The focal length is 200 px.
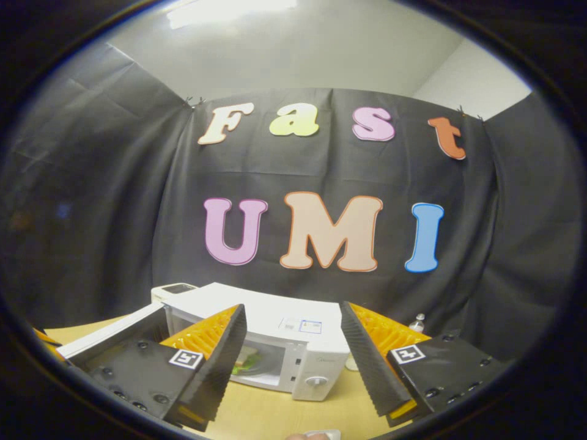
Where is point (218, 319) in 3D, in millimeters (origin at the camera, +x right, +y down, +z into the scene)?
(-53, 81, 114)

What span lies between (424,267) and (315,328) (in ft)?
1.848

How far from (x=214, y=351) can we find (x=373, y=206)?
721 millimetres

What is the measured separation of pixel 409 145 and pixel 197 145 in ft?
3.202

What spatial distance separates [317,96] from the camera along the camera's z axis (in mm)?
768

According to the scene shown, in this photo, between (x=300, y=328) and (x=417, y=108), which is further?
(x=417, y=108)

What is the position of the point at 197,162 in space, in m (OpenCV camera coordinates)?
(-0.444, -0.305, 0.795)

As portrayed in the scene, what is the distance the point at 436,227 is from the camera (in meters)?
0.640

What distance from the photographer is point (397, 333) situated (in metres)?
0.086

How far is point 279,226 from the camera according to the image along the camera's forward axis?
29.11 inches

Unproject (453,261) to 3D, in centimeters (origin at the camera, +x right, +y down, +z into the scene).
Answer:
(69.5, 19.6, 61.4)

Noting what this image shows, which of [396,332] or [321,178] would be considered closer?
[396,332]

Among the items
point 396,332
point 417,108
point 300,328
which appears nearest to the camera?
point 396,332

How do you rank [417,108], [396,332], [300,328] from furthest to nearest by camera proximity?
1. [417,108]
2. [300,328]
3. [396,332]

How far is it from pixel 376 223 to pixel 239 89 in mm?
1153

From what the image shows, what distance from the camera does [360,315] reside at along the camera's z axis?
0.120 metres

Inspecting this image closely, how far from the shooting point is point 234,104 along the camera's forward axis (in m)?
0.811

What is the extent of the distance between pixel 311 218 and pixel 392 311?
0.564 m

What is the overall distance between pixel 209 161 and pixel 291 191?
41.5cm

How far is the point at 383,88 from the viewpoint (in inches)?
38.98

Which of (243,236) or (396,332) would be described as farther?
(243,236)

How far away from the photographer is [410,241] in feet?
2.167

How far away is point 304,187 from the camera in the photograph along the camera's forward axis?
0.739m
